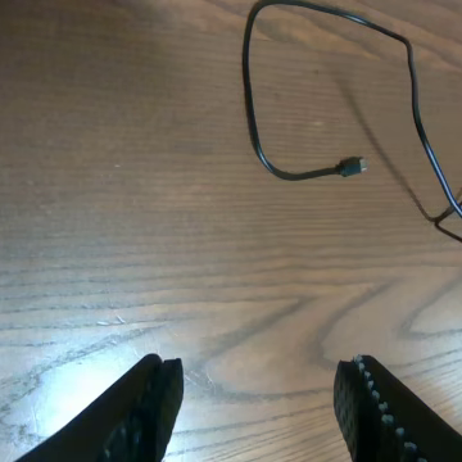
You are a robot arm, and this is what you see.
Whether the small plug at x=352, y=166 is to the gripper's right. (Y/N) Y.
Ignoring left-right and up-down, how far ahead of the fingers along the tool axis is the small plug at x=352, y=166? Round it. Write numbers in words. Nine inches.
